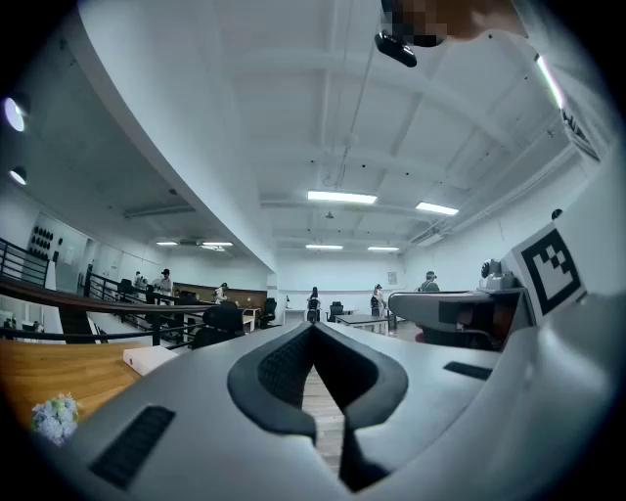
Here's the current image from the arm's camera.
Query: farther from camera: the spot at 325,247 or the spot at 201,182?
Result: The spot at 325,247
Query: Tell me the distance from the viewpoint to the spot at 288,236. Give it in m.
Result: 4.83 meters
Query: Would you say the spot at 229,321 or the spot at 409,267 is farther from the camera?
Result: The spot at 409,267
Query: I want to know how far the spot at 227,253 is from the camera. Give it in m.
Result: 4.77 meters
